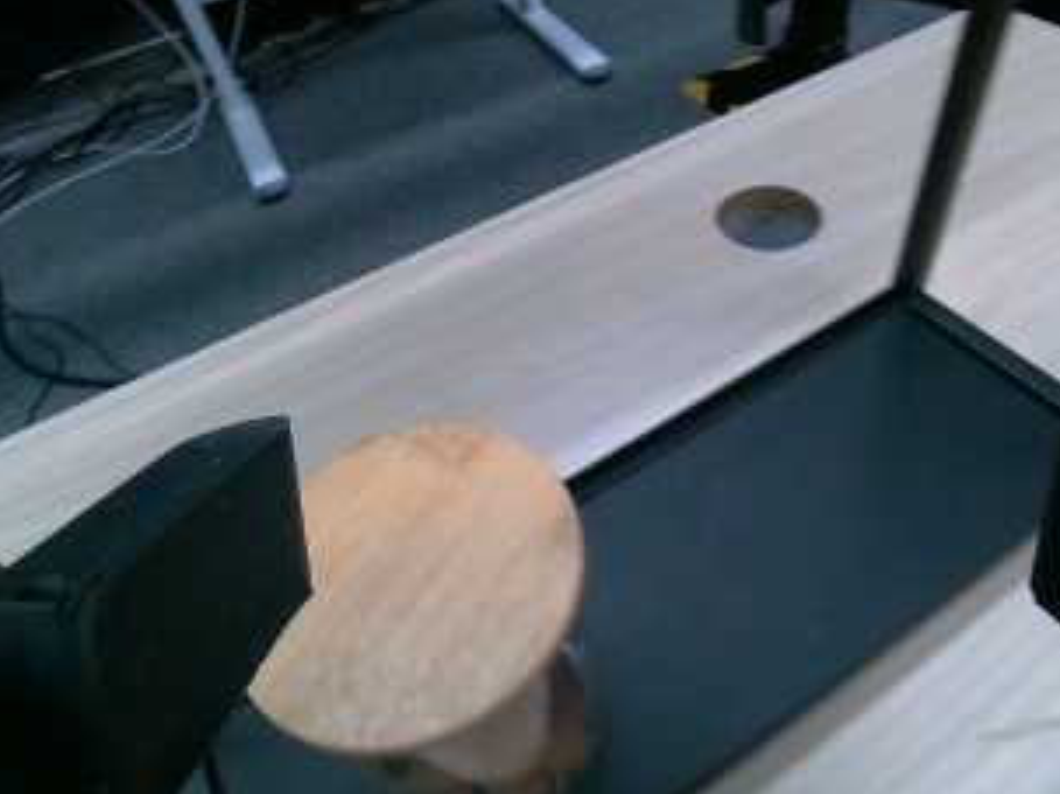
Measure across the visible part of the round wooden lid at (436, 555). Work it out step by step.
Physical span ~ 6.4 cm
Opposite edges: (387, 753), (469, 427)
Span in the image = sqrt((469 - 387)**2 + (753 - 427)**2) = 336 px
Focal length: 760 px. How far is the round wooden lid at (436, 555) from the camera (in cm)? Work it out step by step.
Depth = focal length * physical span / span in the image = 760 * 6.4 / 336 = 14.5 cm
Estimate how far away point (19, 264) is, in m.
1.469
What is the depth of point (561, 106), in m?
1.661
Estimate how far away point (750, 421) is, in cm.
26.5
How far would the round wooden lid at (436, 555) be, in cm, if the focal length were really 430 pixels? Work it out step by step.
Depth = focal length * physical span / span in the image = 430 * 6.4 / 336 = 8.2 cm
